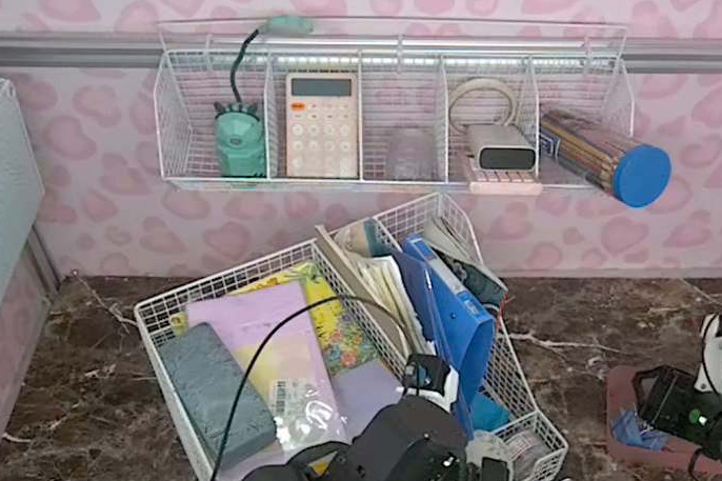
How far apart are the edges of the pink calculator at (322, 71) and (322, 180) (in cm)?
13.2
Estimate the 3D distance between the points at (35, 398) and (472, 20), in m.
0.769
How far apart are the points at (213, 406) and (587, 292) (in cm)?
67.2
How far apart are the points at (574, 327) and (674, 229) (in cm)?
22.8
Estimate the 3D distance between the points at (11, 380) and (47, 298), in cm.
16.2
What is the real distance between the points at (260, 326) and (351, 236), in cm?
15.3
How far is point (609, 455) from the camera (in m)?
1.027
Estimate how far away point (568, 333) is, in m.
1.160
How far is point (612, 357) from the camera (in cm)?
113.3
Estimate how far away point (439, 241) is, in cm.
97.9
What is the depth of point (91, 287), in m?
1.228
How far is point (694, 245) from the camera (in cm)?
122.9
